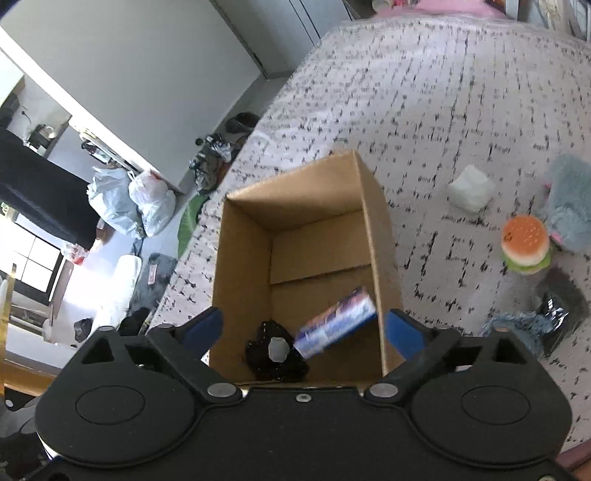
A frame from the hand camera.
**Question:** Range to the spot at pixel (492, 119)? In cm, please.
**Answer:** About 26.7 cm.

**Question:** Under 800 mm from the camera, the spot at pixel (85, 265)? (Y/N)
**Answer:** N

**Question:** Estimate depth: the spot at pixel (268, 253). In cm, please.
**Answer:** Around 33.5 cm.

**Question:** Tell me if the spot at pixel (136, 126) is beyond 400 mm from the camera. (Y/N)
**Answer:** Y

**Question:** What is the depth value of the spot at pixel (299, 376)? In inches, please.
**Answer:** About 10.1 in from the camera.

